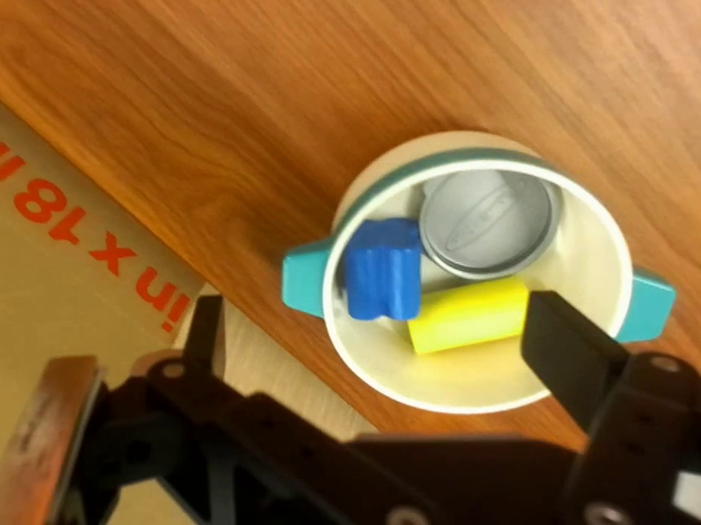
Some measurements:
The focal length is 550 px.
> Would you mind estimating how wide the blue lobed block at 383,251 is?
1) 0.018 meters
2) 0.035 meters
2) 0.035 meters
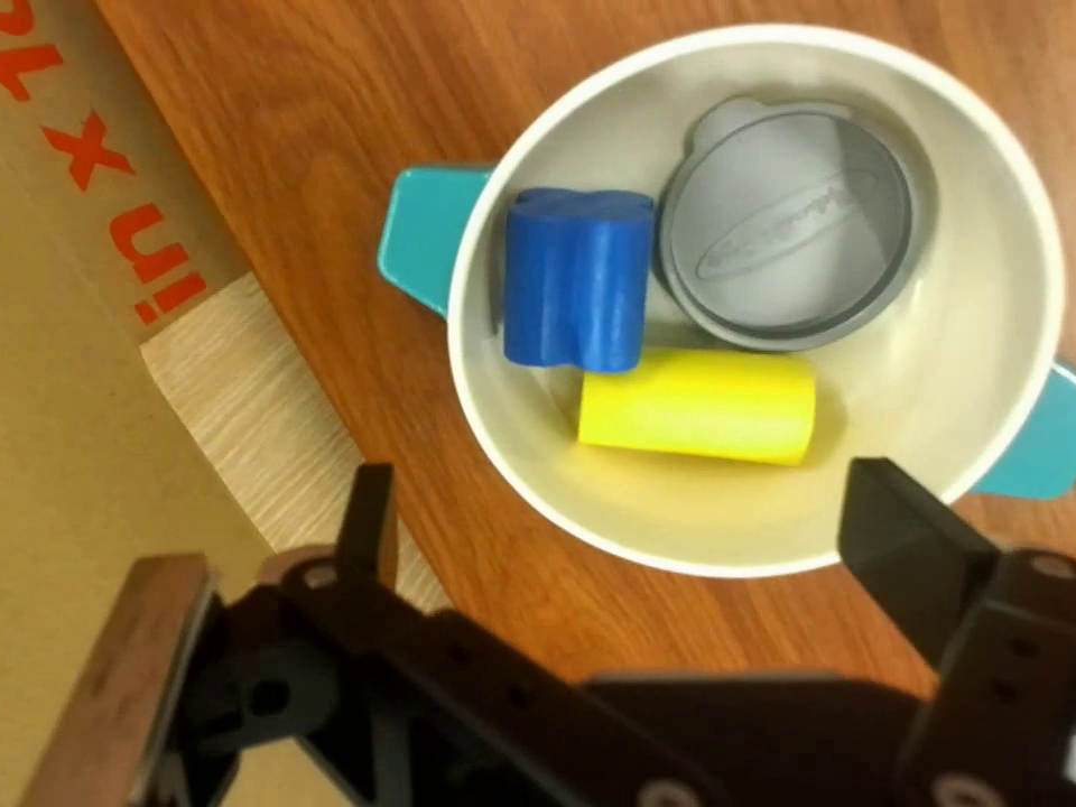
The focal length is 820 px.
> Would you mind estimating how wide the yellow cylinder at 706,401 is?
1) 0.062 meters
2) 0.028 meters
2) 0.028 meters
